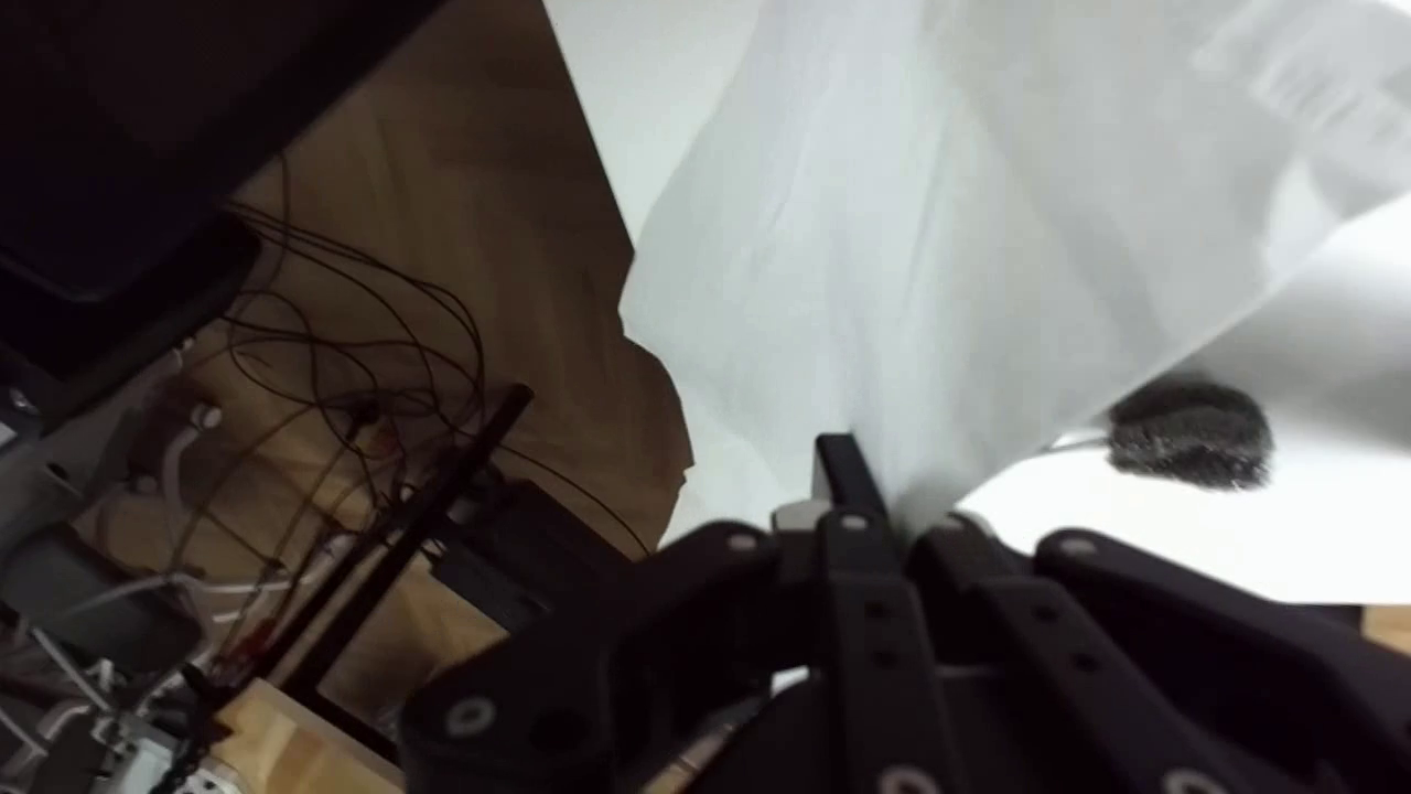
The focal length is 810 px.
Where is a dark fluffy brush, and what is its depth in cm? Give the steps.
Position in the image: (1193, 437)
Edges: (1183, 481), (1199, 381)
Span in the image = sqrt((1199 - 1183)^2 + (481 - 381)^2) = 101 px
Real span ≈ 6.9 cm
Distance = focal length * real span / span in the image = 810 * 6.9 / 101 = 55.3 cm
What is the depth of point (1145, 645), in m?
0.109
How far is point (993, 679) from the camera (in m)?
0.095
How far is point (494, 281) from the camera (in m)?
1.626
